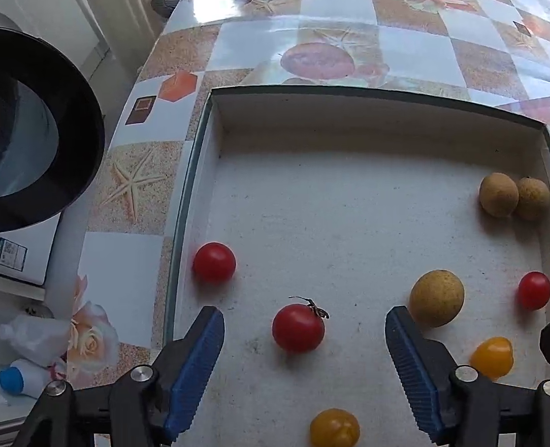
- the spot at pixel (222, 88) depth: 15.9 centimeters
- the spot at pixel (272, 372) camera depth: 14.0 centimeters
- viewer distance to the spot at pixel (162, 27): 81.2 centimeters
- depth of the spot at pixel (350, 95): 15.5 centimeters
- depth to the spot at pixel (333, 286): 15.0 centimeters
